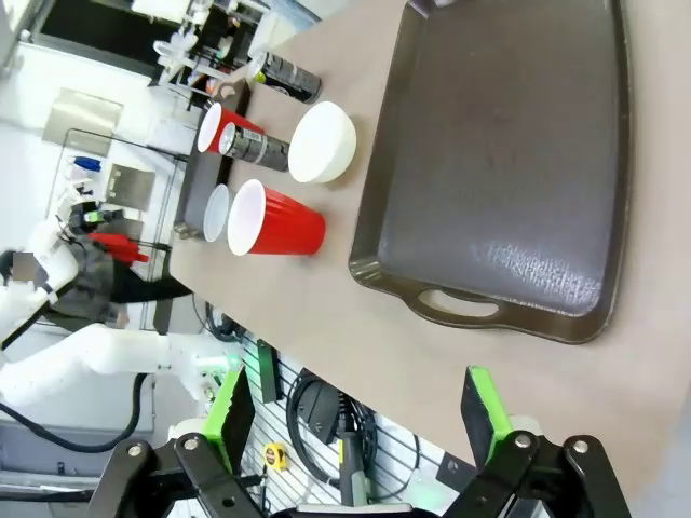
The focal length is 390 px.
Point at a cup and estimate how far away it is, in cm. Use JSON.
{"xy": [267, 221], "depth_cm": 46.3}
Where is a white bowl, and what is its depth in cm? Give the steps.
Location: (325, 139)
Edges: (305, 182), (341, 109)
Apparent size = √((341 - 305)² + (182 - 109)²) = 81 px
Real size ≈ 10.6 cm
Depth = focal length · real size / apparent size = 390 · 10.6 / 81 = 51.0 cm
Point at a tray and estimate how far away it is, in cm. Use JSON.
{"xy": [495, 202], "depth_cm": 34.3}
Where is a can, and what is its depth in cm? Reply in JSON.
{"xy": [272, 70], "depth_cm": 54.8}
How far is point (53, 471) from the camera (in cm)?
350.9
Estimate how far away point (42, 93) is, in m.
2.514
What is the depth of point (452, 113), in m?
0.392
